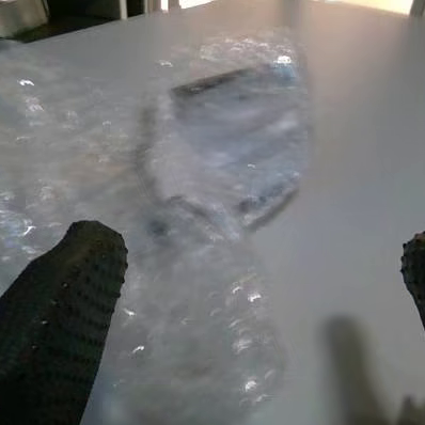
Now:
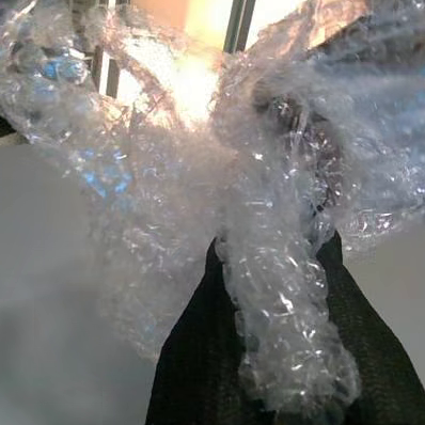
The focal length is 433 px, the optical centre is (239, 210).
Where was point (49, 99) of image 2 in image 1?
out of view
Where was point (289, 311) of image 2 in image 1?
moved
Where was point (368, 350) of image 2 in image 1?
on the gripper
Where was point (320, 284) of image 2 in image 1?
on the gripper
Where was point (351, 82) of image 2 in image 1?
out of view
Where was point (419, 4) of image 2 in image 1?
out of view
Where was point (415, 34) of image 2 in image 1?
out of view
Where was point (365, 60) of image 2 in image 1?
out of view
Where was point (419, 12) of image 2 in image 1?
out of view
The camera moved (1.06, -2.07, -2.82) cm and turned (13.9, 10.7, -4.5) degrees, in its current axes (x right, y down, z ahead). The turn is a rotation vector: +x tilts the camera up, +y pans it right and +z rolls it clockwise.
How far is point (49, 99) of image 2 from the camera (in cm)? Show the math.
Same point in image 1: out of view, so can't triangulate
Estimated depth ≈ 13.1 cm
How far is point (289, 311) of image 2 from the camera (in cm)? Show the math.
Same point in image 1: it moved, so can't triangulate
Estimated depth ≈ 6.2 cm
